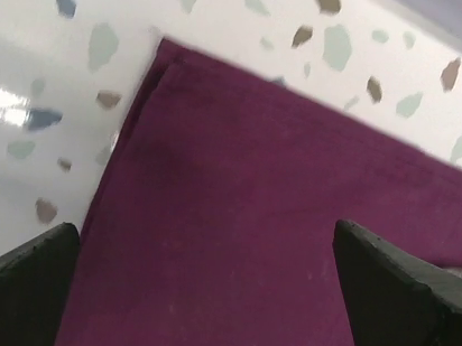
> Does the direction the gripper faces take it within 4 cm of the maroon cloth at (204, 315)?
No.
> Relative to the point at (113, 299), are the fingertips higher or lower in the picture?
Higher.
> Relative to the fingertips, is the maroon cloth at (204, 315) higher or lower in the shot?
Lower.
